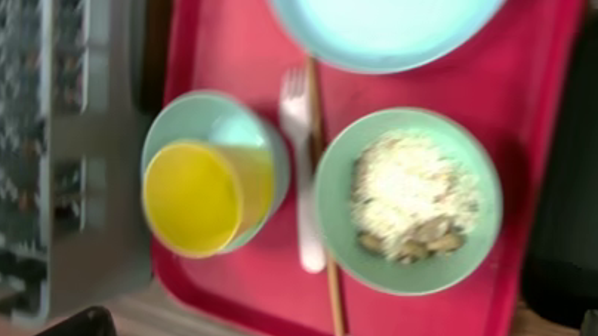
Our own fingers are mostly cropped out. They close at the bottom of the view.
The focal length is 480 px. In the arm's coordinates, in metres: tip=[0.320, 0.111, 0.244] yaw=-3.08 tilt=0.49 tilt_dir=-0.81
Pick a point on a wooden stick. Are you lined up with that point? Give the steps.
Wooden stick: at (336, 296)
Going straight down, the gripper lands at: (464, 185)
Offset right in the image ≈ -0.095 m
Offset up in the image ≈ -0.092 m
Image right, in the arm's axes = (cos(yaw), sin(yaw)) = (cos(-3.08), sin(-3.08)) = (-0.998, -0.062)
Image up, in the arm's axes = (-sin(yaw), cos(yaw)) = (0.062, -0.998)
Move = offset right · image right + offset up · image up = -0.095 · (-0.998, -0.062) + (-0.092) · (0.062, -0.998) = (0.089, 0.098) m
Target = tip + move = (0.320, 0.111) + (0.089, 0.098) = (0.409, 0.209) m
Length of the move = √(0.089² + 0.098²) = 0.132 m
Lined up (within 0.02 m)? 0.132 ≥ 0.02, so no
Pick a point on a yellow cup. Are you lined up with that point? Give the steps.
Yellow cup: at (207, 181)
Going straight down, the gripper lands at: (464, 185)
Offset right in the image ≈ -0.158 m
Offset up in the image ≈ 0.004 m
Image right, in the arm's axes = (cos(yaw), sin(yaw)) = (cos(-3.08), sin(-3.08)) = (-0.998, -0.062)
Image up, in the arm's axes = (-sin(yaw), cos(yaw)) = (0.062, -0.998)
Move = offset right · image right + offset up · image up = -0.158 · (-0.998, -0.062) + 0.004 · (0.062, -0.998) = (0.158, 0.006) m
Target = tip + move = (0.320, 0.111) + (0.158, 0.006) = (0.478, 0.117) m
Length of the move = √(0.158² + 0.006²) = 0.158 m
Lined up (within 0.02 m)? 0.158 ≥ 0.02, so no
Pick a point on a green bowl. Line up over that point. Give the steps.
Green bowl: at (421, 277)
Going straight down, the gripper lands at: (464, 185)
Offset right in the image ≈ -0.026 m
Offset up in the image ≈ -0.063 m
Image right, in the arm's axes = (cos(yaw), sin(yaw)) = (cos(-3.08), sin(-3.08)) = (-0.998, -0.062)
Image up, in the arm's axes = (-sin(yaw), cos(yaw)) = (0.062, -0.998)
Move = offset right · image right + offset up · image up = -0.026 · (-0.998, -0.062) + (-0.063) · (0.062, -0.998) = (0.022, 0.064) m
Target = tip + move = (0.320, 0.111) + (0.022, 0.064) = (0.342, 0.175) m
Length of the move = √(0.022² + 0.064²) = 0.068 m
Lined up before the move (within 0.02 m)? 0.068 ≥ 0.02, so no
